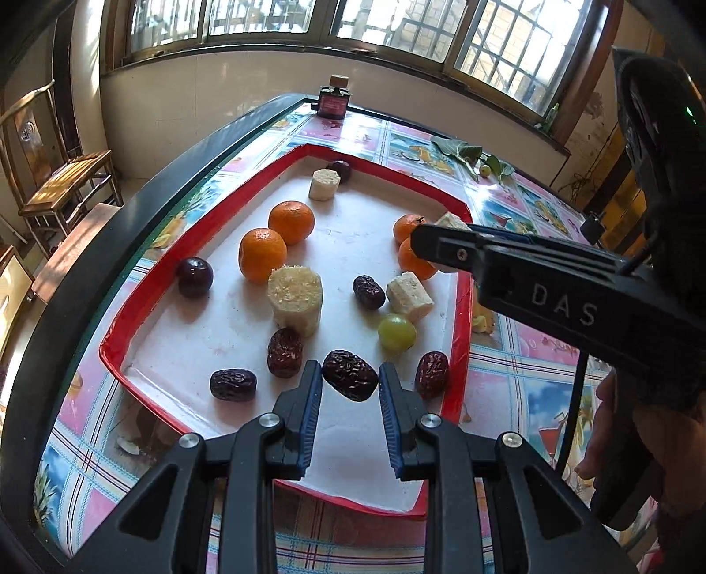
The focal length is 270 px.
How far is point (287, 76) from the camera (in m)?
0.866
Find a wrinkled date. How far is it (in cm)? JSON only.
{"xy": [344, 369], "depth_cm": 11.4}
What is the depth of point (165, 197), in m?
0.206
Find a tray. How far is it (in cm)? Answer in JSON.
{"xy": [163, 345], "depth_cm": 13.7}
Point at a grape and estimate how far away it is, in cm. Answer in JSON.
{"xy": [396, 331], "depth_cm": 15.9}
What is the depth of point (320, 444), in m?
0.129
